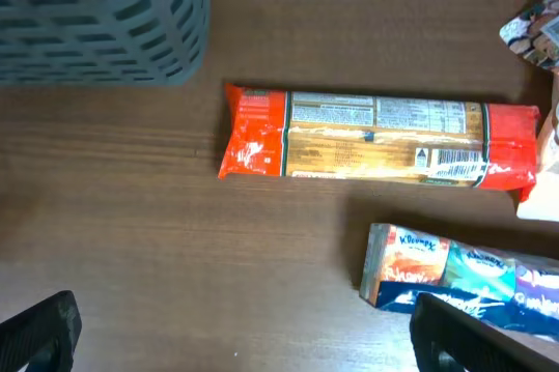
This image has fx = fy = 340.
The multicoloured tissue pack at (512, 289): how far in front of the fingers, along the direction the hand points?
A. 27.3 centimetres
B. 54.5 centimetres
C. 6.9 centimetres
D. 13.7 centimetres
D
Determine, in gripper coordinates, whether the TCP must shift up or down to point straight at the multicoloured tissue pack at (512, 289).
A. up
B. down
B
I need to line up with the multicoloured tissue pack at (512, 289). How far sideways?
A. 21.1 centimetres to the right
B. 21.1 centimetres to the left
A
